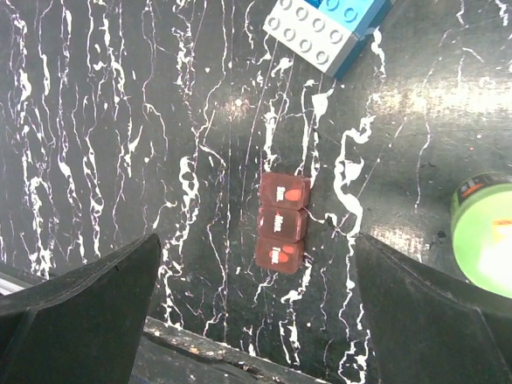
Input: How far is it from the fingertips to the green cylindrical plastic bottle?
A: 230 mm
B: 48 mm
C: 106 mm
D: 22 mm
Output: C
